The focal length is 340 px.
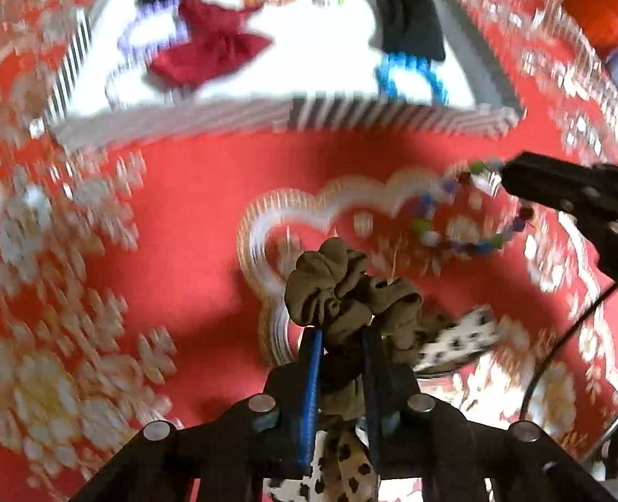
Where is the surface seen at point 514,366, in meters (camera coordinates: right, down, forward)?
(0.135, 0.078, 0.189)

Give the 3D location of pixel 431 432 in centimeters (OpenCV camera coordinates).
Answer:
(2.6, 4.1, 6.6)

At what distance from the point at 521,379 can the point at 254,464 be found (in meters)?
0.204

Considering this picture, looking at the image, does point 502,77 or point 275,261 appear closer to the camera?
point 275,261

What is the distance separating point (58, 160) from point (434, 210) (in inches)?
9.79

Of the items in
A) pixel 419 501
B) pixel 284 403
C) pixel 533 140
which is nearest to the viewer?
pixel 284 403

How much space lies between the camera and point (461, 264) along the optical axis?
0.665ft

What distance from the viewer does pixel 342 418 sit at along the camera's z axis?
0.403 feet

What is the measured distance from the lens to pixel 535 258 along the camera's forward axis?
0.715 feet

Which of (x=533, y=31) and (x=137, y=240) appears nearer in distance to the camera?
(x=137, y=240)

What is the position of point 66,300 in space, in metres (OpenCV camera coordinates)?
(-0.134, 0.027, 0.152)

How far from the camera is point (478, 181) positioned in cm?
22.6

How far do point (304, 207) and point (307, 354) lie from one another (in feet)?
0.347

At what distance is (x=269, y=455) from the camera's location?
0.216 ft

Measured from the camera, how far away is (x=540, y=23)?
348mm

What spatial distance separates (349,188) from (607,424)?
305mm

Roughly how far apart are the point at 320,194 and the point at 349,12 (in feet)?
0.638

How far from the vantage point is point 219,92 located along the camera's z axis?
0.663 feet

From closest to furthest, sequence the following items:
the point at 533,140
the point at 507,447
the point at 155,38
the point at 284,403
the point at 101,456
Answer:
the point at 507,447 < the point at 284,403 < the point at 101,456 < the point at 155,38 < the point at 533,140

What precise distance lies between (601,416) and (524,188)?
234 mm

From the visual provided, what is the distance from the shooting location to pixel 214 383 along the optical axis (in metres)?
0.157

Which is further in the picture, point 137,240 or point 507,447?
point 137,240

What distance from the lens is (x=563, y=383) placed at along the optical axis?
193mm
